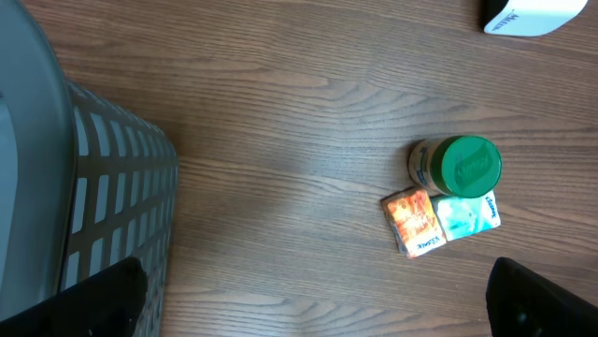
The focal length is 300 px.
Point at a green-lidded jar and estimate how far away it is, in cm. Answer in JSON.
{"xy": [455, 163], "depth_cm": 30.8}
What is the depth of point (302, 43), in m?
0.38
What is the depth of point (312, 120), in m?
0.38
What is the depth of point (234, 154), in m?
0.38
